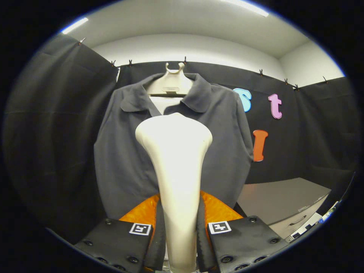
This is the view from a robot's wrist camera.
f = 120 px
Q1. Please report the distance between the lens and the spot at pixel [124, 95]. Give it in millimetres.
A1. The distance from the camera to the spot at pixel [124, 95] is 349 millimetres.

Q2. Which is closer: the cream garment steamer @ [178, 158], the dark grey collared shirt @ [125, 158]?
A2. Looking at the cream garment steamer @ [178, 158] and the dark grey collared shirt @ [125, 158], what sits nearer the lens is the cream garment steamer.

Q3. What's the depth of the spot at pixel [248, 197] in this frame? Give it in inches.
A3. Looking through the camera, the spot at pixel [248, 197] is about 14.6 inches away.

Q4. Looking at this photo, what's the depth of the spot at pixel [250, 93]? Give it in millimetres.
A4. The distance between the lens and the spot at pixel [250, 93] is 1006 millimetres.

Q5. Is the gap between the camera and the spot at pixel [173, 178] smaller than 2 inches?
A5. no

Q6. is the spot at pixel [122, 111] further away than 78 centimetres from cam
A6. no

